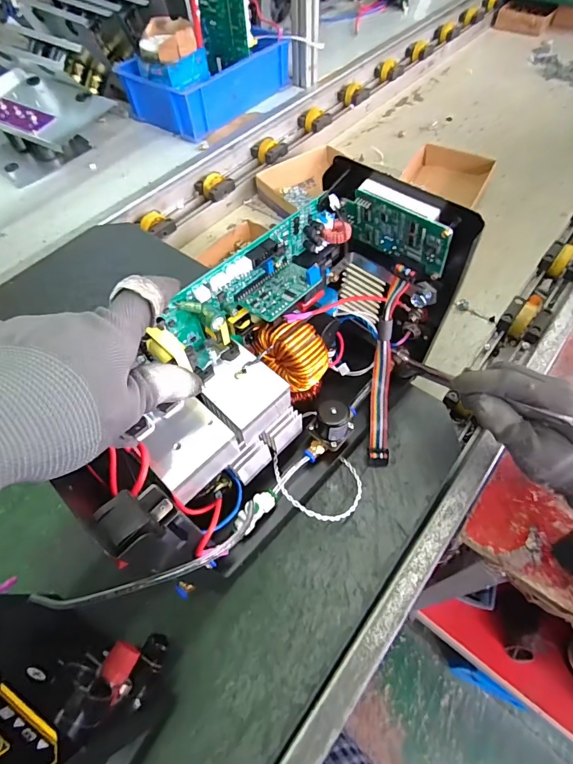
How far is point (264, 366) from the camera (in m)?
0.25
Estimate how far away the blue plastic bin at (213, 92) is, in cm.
78.7
